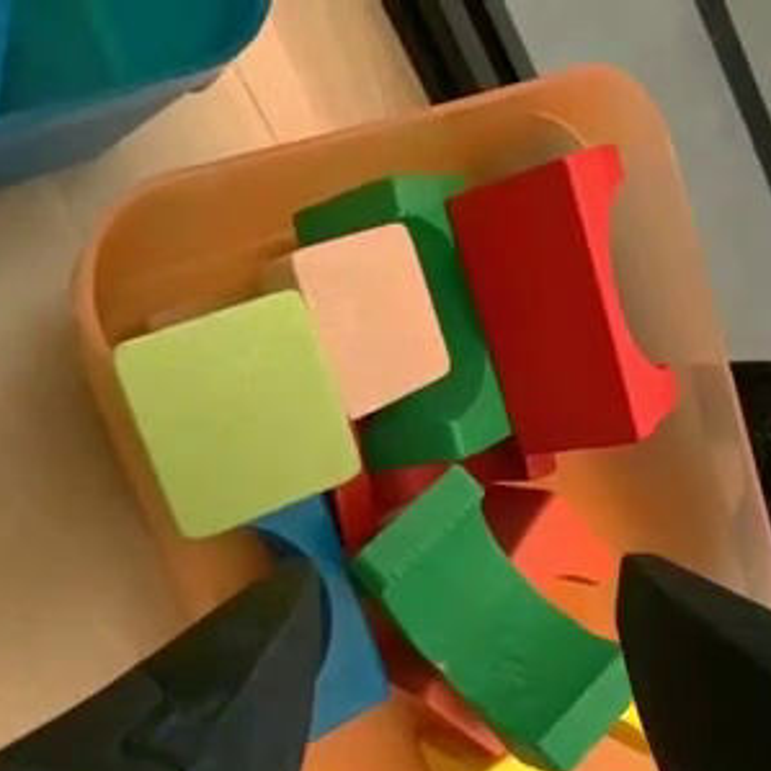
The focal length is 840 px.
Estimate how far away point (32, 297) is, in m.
0.181
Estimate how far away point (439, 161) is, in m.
0.174
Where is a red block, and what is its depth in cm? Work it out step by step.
Location: (591, 395)
Edges: (531, 171), (599, 444)
Apparent size = sqrt((599 - 531)^2 + (444 - 171)^2) = 281 px
Actual size ≈ 5.8 cm
Distance = focal length * actual size / apparent size = 840 * 5.8 / 281 = 17.3 cm
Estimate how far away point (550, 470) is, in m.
0.200
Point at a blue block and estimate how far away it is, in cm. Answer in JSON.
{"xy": [297, 529], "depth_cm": 17.7}
